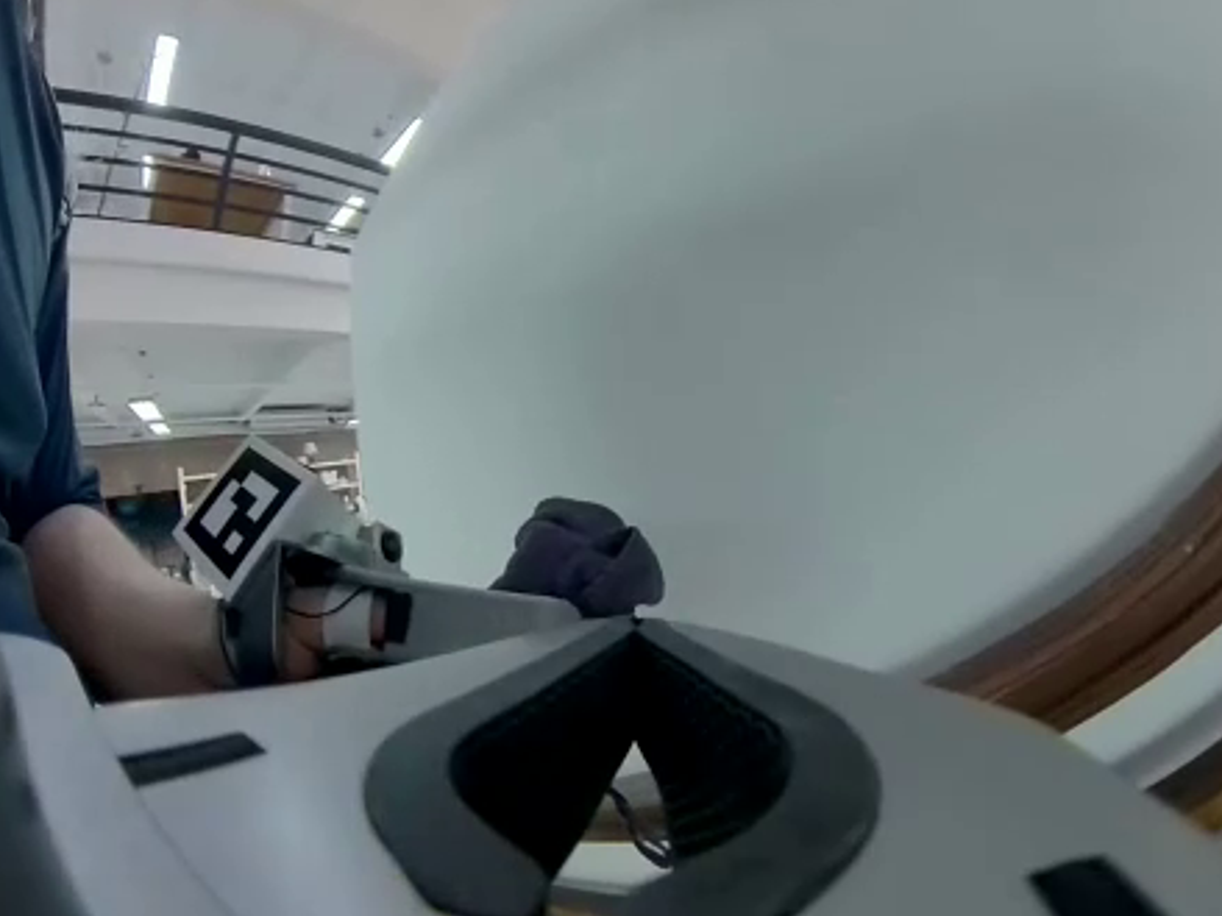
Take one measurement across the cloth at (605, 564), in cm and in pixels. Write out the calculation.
Actual size ≈ 7.2 cm
Opposite edges: (516, 537), (663, 582)
Size in pixels = √((663 - 516)² + (582 - 537)²) = 154 px
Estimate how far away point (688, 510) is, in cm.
38.2
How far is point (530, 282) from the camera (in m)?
0.480
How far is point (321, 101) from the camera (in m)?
2.959
